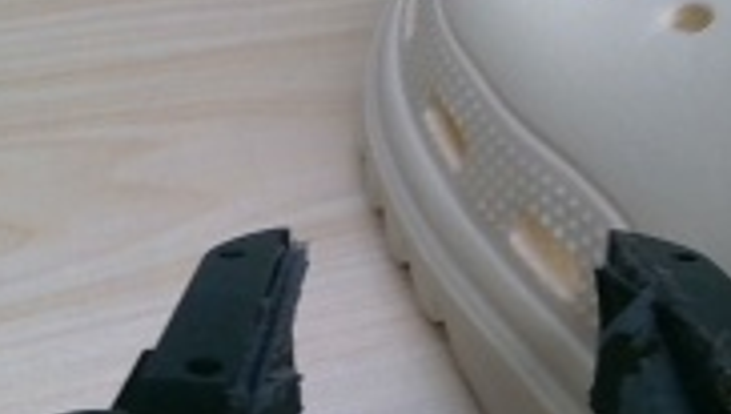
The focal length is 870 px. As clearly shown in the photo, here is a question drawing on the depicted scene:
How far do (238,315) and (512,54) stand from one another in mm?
92

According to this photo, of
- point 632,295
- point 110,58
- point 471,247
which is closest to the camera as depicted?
point 632,295

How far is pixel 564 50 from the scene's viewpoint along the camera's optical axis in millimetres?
151

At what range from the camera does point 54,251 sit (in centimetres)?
18.6

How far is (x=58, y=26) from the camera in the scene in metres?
0.237

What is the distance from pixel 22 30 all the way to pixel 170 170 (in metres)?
0.069

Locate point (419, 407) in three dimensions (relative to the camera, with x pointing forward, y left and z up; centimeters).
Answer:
(16.4, -1.0, -3.9)

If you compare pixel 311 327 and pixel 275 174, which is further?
pixel 275 174

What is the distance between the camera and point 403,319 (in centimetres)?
17.8

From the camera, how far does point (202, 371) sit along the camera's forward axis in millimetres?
78

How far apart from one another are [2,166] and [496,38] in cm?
11.7

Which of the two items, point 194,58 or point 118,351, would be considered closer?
point 118,351

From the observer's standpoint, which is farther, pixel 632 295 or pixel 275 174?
pixel 275 174

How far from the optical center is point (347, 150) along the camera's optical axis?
210 mm

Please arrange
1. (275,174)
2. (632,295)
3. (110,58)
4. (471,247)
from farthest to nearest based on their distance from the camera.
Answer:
(110,58), (275,174), (471,247), (632,295)

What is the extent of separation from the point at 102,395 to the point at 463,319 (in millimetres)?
70

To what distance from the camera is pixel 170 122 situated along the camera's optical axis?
0.214 m

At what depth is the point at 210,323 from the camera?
8.4cm

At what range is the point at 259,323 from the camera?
0.084 m

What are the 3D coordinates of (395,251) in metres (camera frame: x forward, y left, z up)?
(0.186, -0.006, -0.010)

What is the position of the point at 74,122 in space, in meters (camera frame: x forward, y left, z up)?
(0.212, 0.070, 0.020)

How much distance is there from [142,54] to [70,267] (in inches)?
2.78

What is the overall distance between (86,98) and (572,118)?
128mm
